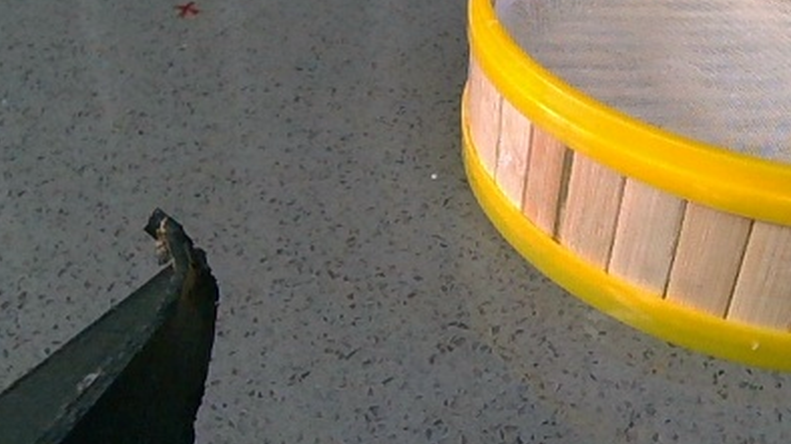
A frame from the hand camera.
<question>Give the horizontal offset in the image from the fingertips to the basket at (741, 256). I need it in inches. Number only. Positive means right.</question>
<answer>+2.5</answer>
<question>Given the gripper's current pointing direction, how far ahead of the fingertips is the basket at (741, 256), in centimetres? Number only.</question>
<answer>9.0</answer>
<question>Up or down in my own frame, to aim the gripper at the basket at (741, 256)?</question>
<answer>down</answer>
